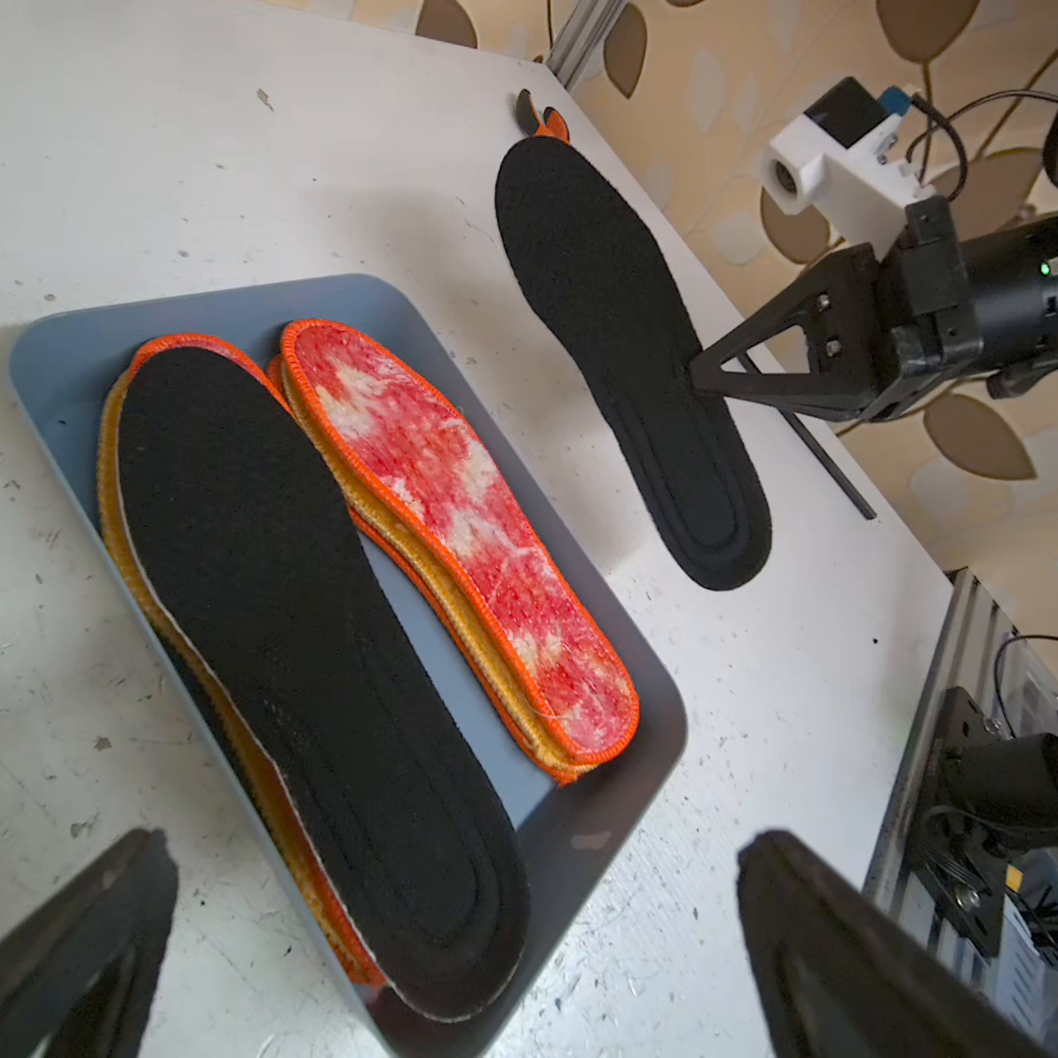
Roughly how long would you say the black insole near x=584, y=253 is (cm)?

23.3 cm

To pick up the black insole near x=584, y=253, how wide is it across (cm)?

5.8 cm

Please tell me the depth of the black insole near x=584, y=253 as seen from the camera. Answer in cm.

29.8 cm

